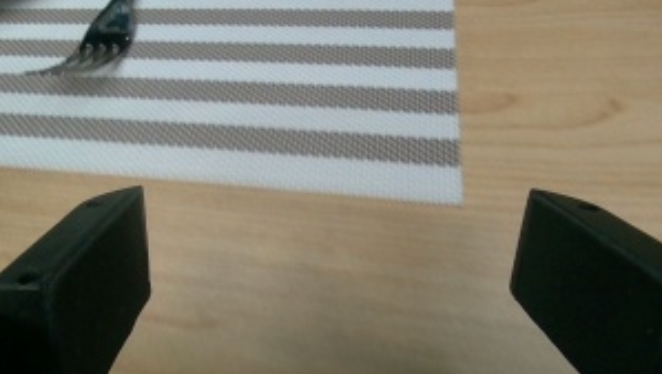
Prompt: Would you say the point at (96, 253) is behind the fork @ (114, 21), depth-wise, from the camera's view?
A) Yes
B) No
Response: B) No

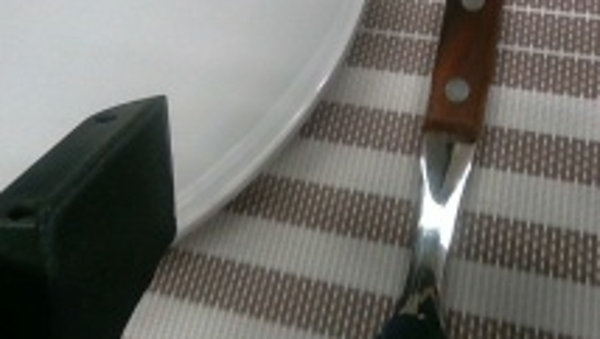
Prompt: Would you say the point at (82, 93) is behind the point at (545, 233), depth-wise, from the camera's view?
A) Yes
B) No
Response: A) Yes

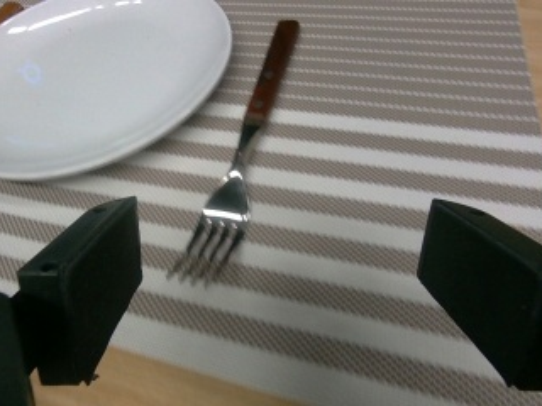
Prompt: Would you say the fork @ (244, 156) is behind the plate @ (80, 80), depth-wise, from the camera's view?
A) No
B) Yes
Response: A) No

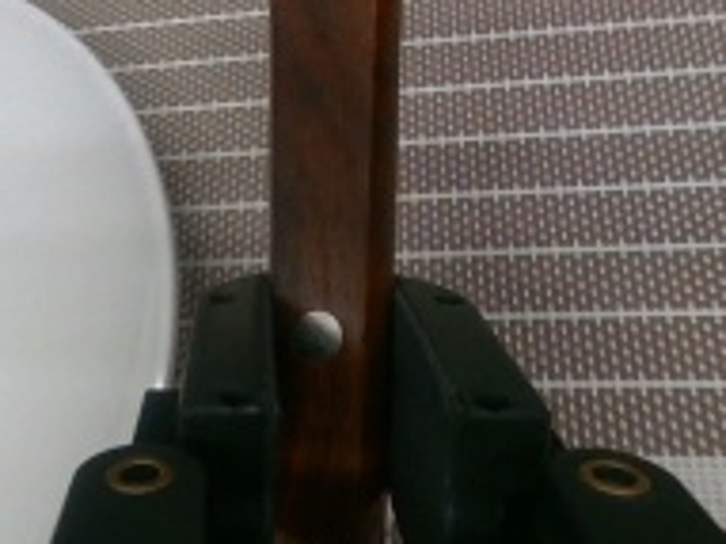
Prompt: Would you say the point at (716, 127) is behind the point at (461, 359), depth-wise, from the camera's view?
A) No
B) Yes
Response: B) Yes

